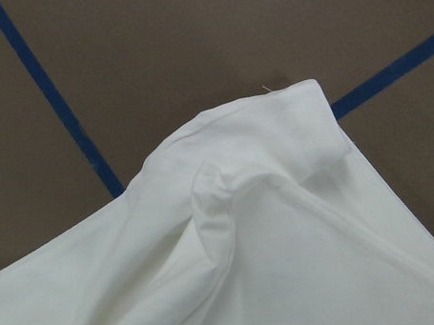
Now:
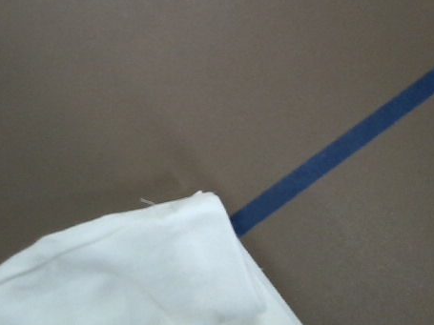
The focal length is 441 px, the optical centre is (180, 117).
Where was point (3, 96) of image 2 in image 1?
[168, 28]
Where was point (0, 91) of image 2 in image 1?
[166, 24]
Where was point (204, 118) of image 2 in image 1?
[309, 35]
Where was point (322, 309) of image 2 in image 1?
[402, 172]
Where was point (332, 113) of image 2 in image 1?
[413, 26]
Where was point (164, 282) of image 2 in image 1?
[281, 145]
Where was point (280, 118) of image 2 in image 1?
[370, 32]
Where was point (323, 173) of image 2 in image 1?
[405, 72]
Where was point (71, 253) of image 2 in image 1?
[217, 126]
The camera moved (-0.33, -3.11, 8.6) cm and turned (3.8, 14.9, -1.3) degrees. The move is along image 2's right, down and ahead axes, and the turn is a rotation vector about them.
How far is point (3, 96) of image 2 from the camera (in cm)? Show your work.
Same point in image 1: (168, 28)
Lens distortion: small
With the camera's turn undone = (168, 28) rotated by (-3.8, -14.9, 1.3) degrees = (52, 54)
Parallax in x = 52 - 3 = 49 px
Pixels from centre = 52 - 180 = -128 px
Depth = (focal length * move right - pixels from centre * move ahead) / parallax = (441 * (-0.33) - (-128) * 8.6) / 49 = (-145.53 - (-1100.8)) / 49 = 955.27 / 49 = 19.5 cm
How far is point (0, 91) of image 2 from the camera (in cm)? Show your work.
Same point in image 1: (166, 24)
Lens distortion: small
With the camera's turn undone = (166, 24) rotated by (-3.8, -14.9, 1.3) degrees = (50, 49)
Parallax in x = 50 - 0 = 50 px
Pixels from centre = 50 - 180 = -130 px
Depth = (focal length * move right - pixels from centre * move ahead) / parallax = (441 * (-0.33) - (-130) * 8.6) / 50 = (-145.53 - (-1118)) / 50 = 972.47 / 50 = 19.4 cm
